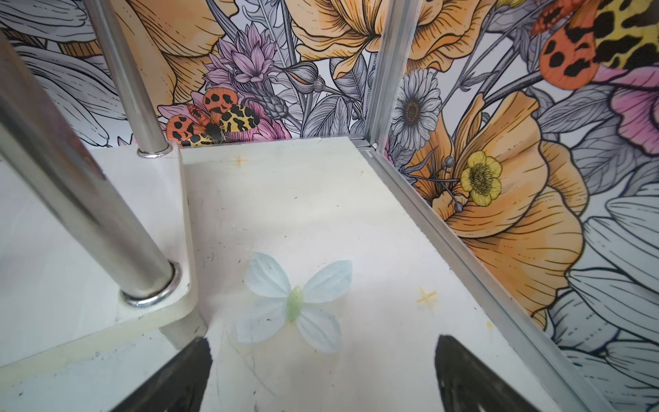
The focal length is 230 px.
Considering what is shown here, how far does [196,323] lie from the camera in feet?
0.551

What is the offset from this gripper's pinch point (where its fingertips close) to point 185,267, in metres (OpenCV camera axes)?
(-0.084, -0.022, 0.048)

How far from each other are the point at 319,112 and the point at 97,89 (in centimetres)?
33.6

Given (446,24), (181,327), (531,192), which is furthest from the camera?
(446,24)

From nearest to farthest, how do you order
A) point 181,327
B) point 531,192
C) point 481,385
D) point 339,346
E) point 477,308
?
point 481,385 < point 181,327 < point 339,346 < point 477,308 < point 531,192

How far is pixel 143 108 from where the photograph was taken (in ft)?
0.676

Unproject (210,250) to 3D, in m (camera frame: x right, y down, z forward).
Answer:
(-0.115, 0.031, 0.236)

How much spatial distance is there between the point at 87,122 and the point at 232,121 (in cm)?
20.5

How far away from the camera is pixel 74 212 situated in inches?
3.34

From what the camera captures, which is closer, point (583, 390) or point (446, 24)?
point (583, 390)

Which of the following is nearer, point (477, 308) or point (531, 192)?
point (477, 308)

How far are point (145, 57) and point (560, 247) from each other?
1.791 ft

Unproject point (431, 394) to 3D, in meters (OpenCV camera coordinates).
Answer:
(0.078, 0.118, 0.165)

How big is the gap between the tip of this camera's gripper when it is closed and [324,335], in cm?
10.2

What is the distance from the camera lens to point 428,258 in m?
0.252

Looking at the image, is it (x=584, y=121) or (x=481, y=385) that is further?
(x=584, y=121)

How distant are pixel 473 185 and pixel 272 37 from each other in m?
0.356

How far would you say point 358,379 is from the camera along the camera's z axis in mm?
168

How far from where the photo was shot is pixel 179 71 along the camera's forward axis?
0.342 m

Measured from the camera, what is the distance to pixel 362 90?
446 mm

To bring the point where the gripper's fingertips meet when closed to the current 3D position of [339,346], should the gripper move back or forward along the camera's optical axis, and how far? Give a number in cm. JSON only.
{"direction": "forward", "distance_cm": 8.9}

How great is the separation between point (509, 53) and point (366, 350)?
0.318 m

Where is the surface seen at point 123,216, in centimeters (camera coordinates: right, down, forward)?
(-8.7, -0.1, 10.1)

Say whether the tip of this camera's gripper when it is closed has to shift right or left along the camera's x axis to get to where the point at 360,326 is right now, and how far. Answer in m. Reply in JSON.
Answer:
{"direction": "right", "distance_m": 0.033}

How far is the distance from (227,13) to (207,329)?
375mm

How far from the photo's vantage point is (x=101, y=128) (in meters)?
0.358

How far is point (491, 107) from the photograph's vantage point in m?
0.273
